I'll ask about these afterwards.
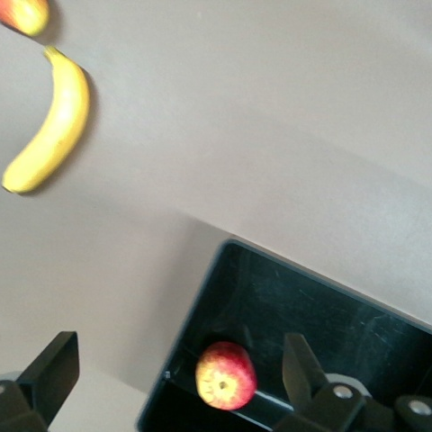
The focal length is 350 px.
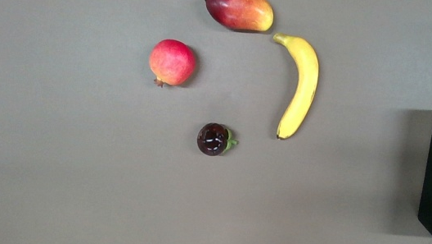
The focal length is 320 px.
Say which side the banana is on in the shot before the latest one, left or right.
left

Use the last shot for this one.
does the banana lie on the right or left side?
right

